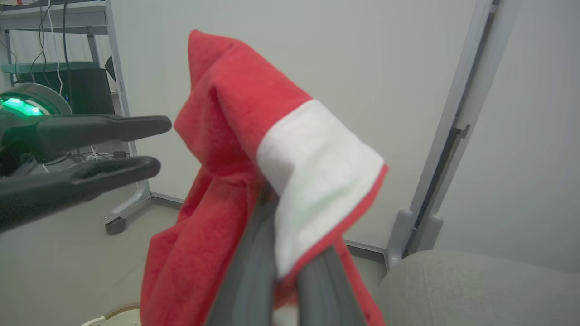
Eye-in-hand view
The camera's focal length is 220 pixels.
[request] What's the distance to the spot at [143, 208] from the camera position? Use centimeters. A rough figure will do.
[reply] 92cm
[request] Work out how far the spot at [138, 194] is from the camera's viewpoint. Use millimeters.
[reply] 871mm
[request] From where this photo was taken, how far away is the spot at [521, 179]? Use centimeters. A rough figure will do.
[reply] 52cm
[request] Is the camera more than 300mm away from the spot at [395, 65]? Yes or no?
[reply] yes
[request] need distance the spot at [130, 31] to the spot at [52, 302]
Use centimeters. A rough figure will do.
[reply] 80cm
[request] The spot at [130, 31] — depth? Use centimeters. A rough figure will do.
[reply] 66cm
